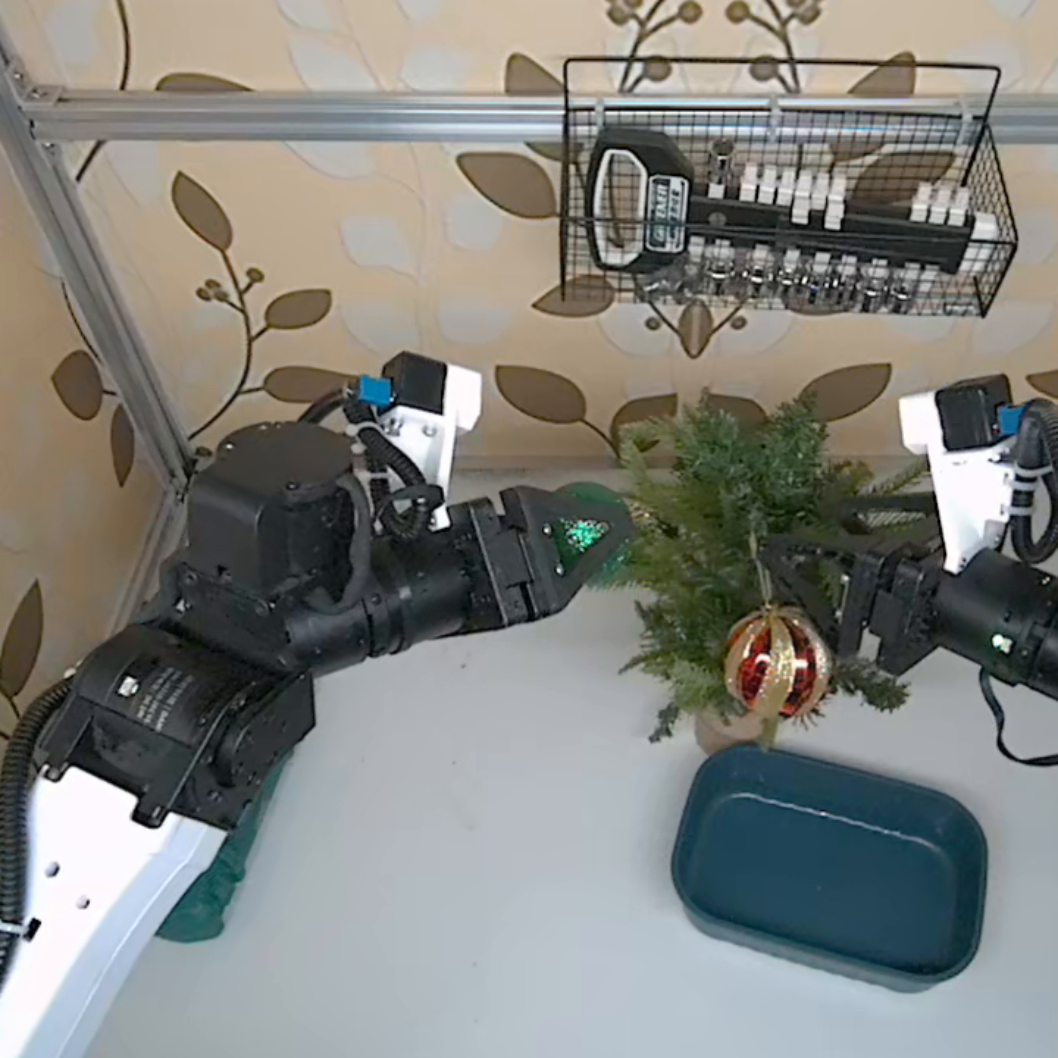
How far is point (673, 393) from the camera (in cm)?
120.0
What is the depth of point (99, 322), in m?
1.104
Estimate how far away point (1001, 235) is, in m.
0.845
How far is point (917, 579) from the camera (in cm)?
52.1
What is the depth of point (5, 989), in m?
0.394
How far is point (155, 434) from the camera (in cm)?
121.4
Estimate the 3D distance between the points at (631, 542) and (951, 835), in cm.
47.6
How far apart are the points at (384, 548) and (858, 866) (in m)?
0.581
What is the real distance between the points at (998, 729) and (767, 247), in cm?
47.3
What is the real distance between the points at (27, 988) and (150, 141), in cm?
82.0
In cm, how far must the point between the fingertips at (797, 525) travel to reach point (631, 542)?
10.3
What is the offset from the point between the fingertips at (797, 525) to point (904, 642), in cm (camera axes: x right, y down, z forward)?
4.1, 6.2, -8.0
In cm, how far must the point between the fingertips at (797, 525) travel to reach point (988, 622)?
13.2
